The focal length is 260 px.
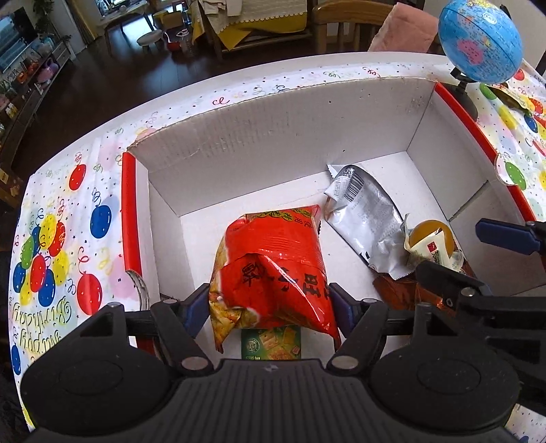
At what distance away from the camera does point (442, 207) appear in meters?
0.232

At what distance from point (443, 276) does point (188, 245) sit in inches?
8.43

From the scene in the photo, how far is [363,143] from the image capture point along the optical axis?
0.778ft

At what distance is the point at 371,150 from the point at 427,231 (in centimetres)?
12.2

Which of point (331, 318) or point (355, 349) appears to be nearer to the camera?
point (355, 349)

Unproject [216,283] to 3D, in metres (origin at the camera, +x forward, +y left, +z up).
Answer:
(0.133, 0.029, -0.030)

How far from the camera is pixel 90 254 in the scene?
24.2cm

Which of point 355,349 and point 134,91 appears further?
point 134,91

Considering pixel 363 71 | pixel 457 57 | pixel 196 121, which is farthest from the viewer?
pixel 363 71

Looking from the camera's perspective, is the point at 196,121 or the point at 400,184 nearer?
the point at 196,121

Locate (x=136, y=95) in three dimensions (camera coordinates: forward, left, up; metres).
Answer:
(1.560, 1.016, 1.001)

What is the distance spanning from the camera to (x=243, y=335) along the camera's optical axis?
0.629ft

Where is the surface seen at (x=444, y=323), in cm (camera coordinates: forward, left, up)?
(7.1, -6.2, -3.4)

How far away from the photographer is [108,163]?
0.296 m

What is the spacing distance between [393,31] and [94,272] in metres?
0.889

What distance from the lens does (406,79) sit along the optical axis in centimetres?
17.2

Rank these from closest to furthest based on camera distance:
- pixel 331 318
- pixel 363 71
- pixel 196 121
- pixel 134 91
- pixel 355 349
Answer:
pixel 355 349 < pixel 331 318 < pixel 196 121 < pixel 363 71 < pixel 134 91

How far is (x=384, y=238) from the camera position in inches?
7.87

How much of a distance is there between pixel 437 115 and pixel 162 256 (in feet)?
0.889

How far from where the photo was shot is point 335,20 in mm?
516

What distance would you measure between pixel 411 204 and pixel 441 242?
0.340 ft

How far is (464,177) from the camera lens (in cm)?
18.5

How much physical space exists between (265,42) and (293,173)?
5.851 ft
